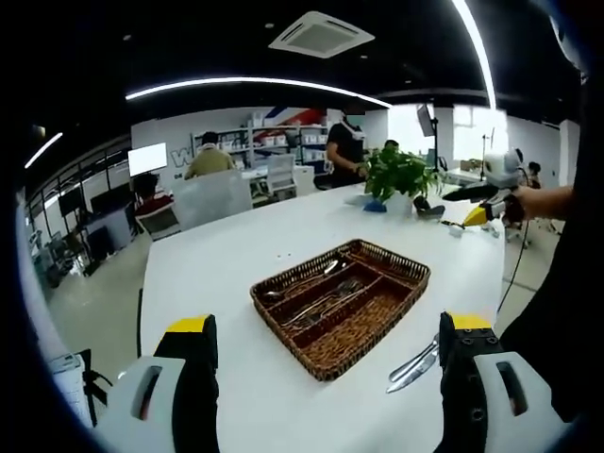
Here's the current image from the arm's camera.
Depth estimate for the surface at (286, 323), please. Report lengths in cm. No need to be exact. 36 cm
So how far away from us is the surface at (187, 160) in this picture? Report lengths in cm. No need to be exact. 417 cm
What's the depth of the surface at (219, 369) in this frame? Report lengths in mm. 255 mm
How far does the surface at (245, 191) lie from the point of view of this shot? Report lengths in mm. 1143 mm
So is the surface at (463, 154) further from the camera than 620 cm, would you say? No
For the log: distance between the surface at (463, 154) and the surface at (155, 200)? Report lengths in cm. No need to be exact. 584 cm
